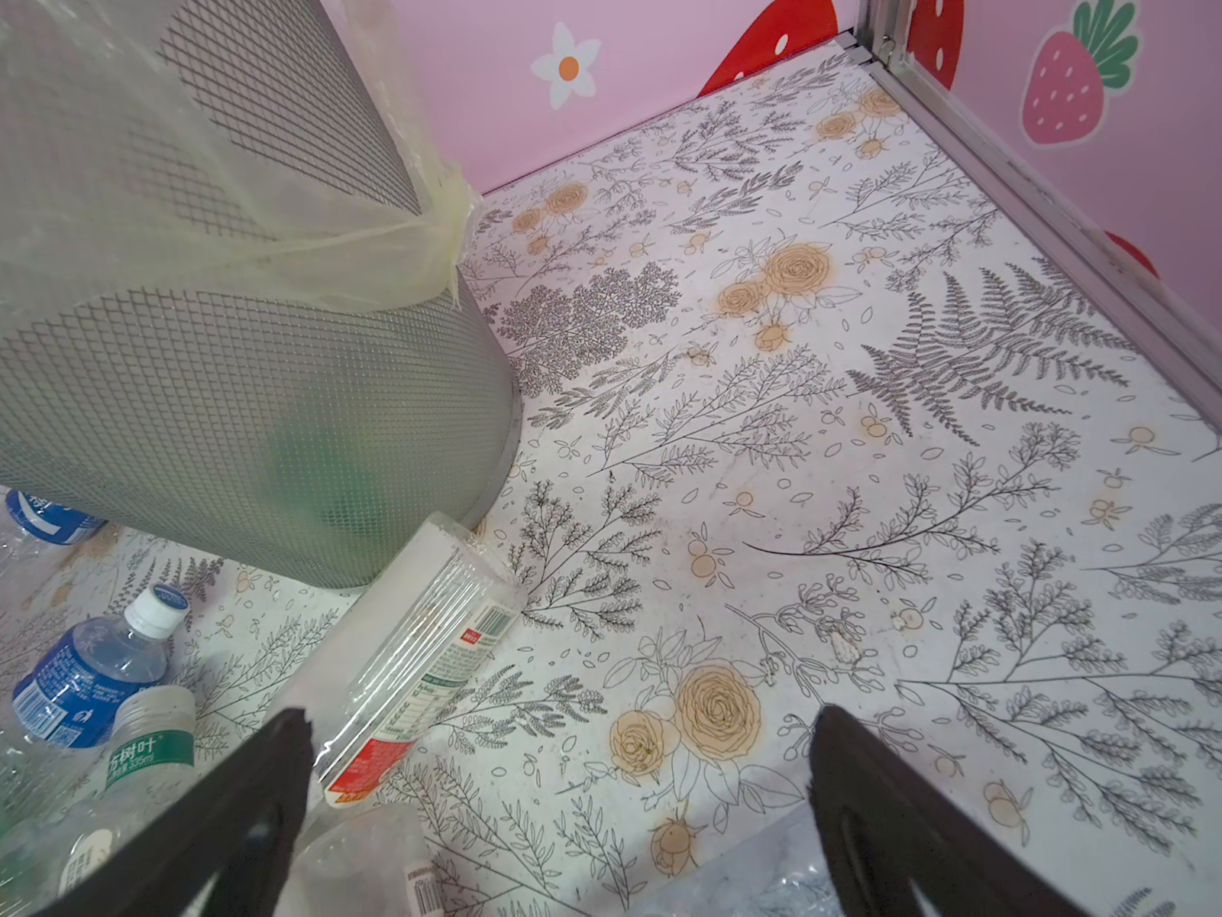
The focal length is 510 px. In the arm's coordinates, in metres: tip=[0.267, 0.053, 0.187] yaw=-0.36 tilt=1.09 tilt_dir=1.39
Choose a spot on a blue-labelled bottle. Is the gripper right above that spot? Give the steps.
Blue-labelled bottle: pixel (37, 743)
Spot straight below the gripper: (683, 783)
Error right in the image ≈ -0.385 m
Error up in the image ≈ 0.026 m
Image right, in the arm's axes = (cos(yaw), sin(yaw)) = (cos(-0.36), sin(-0.36)) = (0.936, -0.352)
Image up, in the arm's axes = (-sin(yaw), cos(yaw)) = (0.352, 0.936)
Move = error right × image right + error up × image up = -0.385 × (0.936, -0.352) + 0.026 × (0.352, 0.936) = (-0.351, 0.160) m
Goal = tip + move = (0.267, 0.053) + (-0.351, 0.160) = (-0.084, 0.213) m
Length of the move = √((-0.351)² + 0.160²) = 0.386 m
Lined up (within 0.02 m)? 0.386 ≥ 0.02, so no
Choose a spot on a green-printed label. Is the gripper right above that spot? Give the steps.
Green-printed label: pixel (165, 746)
Spot straight below the gripper: (683, 783)
Error right in the image ≈ -0.292 m
Error up in the image ≈ 0.021 m
Image right, in the arm's axes = (cos(yaw), sin(yaw)) = (cos(-0.36), sin(-0.36)) = (0.936, -0.352)
Image up, in the arm's axes = (-sin(yaw), cos(yaw)) = (0.352, 0.936)
Move = error right × image right + error up × image up = -0.292 × (0.936, -0.352) + 0.021 × (0.352, 0.936) = (-0.266, 0.122) m
Goal = tip + move = (0.267, 0.053) + (-0.266, 0.122) = (0.001, 0.175) m
Length of the move = √((-0.266)² + 0.122²) = 0.293 m
Lined up (within 0.02 m)? 0.293 ≥ 0.02, so no
